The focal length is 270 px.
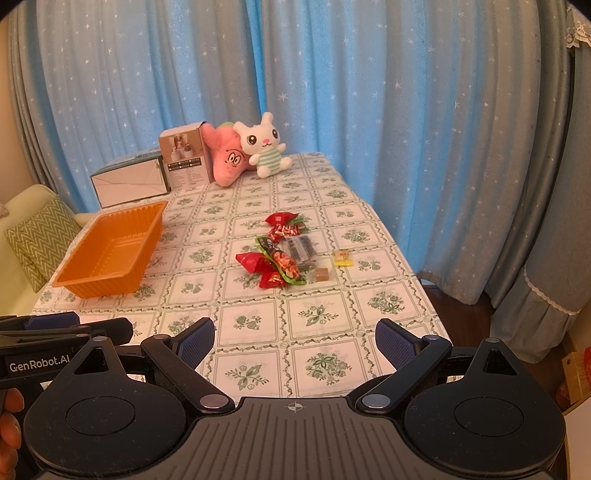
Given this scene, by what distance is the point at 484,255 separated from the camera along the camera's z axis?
1059mm

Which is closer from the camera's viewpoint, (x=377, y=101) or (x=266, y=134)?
(x=266, y=134)

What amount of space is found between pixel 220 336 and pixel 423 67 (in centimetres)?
99.1

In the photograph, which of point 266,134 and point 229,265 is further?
point 266,134

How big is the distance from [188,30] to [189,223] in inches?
30.85

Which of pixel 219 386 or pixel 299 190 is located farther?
pixel 299 190

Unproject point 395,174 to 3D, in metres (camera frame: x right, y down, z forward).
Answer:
(0.388, -0.313, 0.984)

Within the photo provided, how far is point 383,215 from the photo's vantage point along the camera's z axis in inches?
43.76

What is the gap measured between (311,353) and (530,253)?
1.180 metres

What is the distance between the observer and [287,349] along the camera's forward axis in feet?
1.128

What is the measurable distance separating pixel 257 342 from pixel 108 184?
0.756 m

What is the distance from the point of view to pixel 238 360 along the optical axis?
33.5 cm

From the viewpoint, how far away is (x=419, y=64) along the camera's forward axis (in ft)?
2.278

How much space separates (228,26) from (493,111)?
100.8cm

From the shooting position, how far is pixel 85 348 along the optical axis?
68 mm

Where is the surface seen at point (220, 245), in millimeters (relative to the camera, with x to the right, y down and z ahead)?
(-149, -20, 542)

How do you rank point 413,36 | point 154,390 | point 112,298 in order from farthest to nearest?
point 413,36 → point 112,298 → point 154,390

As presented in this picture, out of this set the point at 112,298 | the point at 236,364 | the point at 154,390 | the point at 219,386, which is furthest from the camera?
the point at 112,298

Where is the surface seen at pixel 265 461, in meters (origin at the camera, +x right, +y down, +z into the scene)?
(-0.005, 0.037, 0.040)

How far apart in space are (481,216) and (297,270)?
0.994 meters

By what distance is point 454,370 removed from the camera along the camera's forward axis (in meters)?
0.077

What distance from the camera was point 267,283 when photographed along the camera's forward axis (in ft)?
1.414

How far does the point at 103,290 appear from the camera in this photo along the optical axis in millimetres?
427
